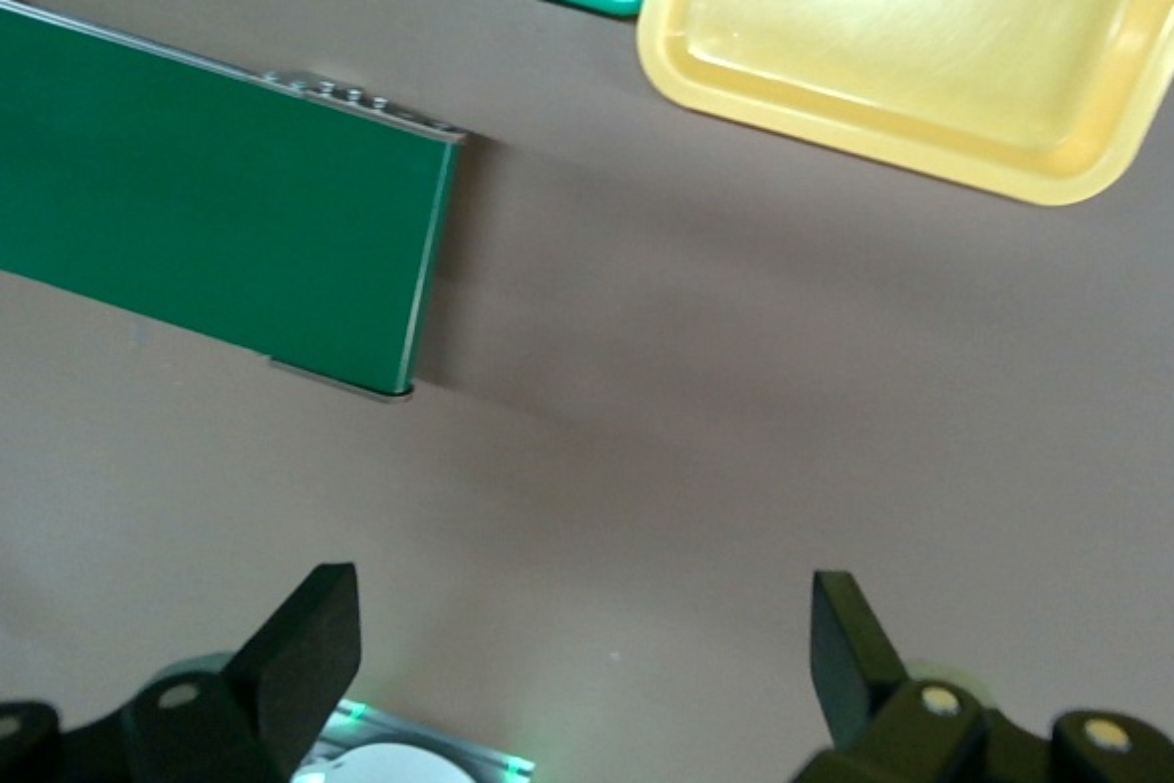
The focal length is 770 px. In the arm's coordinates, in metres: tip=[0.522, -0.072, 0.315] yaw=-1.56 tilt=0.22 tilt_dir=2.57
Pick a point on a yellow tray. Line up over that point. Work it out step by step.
Yellow tray: pixel (967, 6)
Going straight down, the gripper lands at: (682, 254)
Error right in the image ≈ 0.150 m
Error up in the image ≈ 0.138 m
Image right, in the arm's axes = (cos(yaw), sin(yaw)) = (cos(-1.56), sin(-1.56)) = (0.011, -1.000)
Image up, in the arm's axes = (-sin(yaw), cos(yaw)) = (1.000, 0.011)
Move = error right · image right + error up · image up = 0.150 · (0.011, -1.000) + 0.138 · (1.000, 0.011) = (0.140, -0.148) m
Target = tip + move = (0.522, -0.072) + (0.140, -0.148) = (0.662, -0.220) m
Distance to move = √(0.140² + (-0.148)²) = 0.204 m
Lined up to begin with (within 0.02 m)? 0.204 ≥ 0.02, so no
